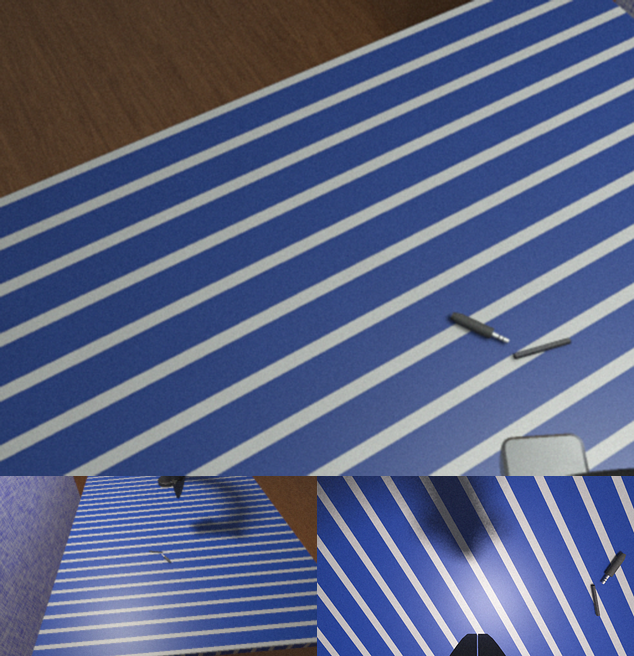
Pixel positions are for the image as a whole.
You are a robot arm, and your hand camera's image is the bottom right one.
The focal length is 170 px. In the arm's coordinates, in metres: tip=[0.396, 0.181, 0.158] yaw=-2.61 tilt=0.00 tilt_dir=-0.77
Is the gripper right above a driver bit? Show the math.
Driver bit: pixel (595, 600)
Going straight down, the gripper lands at: (477, 590)
Gap right in the image ≈ 0.173 m
Gap up in the image ≈ -0.015 m
Image right, in the arm's axes = (cos(yaw), sin(yaw)) = (cos(-2.61), sin(-2.61)) = (-0.862, -0.507)
Image up, in the arm's axes = (-sin(yaw), cos(yaw)) = (0.507, -0.862)
Move = gap right × image right + gap up × image up = 0.173 × (-0.862, -0.507) + (-0.015) × (0.507, -0.862) = (-0.157, -0.075) m
Goal = tip + move = (0.396, 0.181) + (-0.157, -0.075) = (0.239, 0.106) m
Distance to move = √((-0.157)² + (-0.075)²) = 0.174 m
Lined up (within 0.02 m)? 0.174 ≥ 0.02, so no
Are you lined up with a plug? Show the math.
Plug: pixel (614, 566)
Going straight down, the gripper lands at: (477, 590)
Gap right in the image ≈ 0.191 m
Gap up in the image ≈ 0.035 m
Image right, in the arm's axes = (cos(yaw), sin(yaw)) = (cos(-2.61), sin(-2.61)) = (-0.862, -0.507)
Image up, in the arm's axes = (-sin(yaw), cos(yaw)) = (0.507, -0.862)
Move = gap right × image right + gap up × image up = 0.191 × (-0.862, -0.507) + 0.035 × (0.507, -0.862) = (-0.147, -0.127) m
Goal = tip + move = (0.396, 0.181) + (-0.147, -0.127) = (0.249, 0.054) m
Distance to move = √((-0.147)² + (-0.127)²) = 0.194 m
Lined up (within 0.02 m)? 0.194 ≥ 0.02, so no
